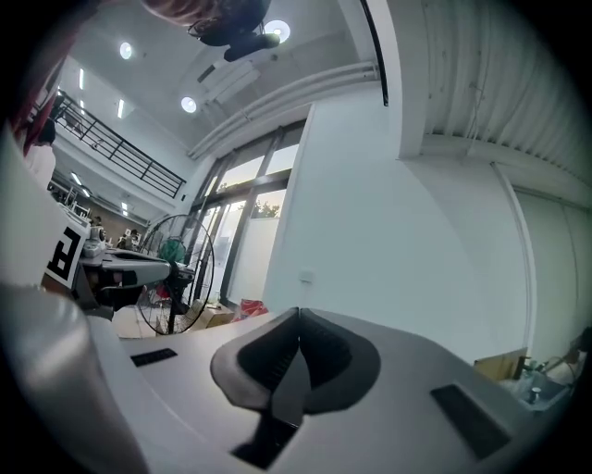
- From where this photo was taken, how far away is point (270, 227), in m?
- 2.011 m
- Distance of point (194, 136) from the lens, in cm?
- 407.4 cm
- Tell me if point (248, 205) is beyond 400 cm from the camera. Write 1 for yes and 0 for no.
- 0
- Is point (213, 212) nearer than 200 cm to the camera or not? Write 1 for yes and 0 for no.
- 0
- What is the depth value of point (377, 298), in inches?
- 33.8 in
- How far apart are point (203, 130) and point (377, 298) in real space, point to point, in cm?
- 691.8 cm
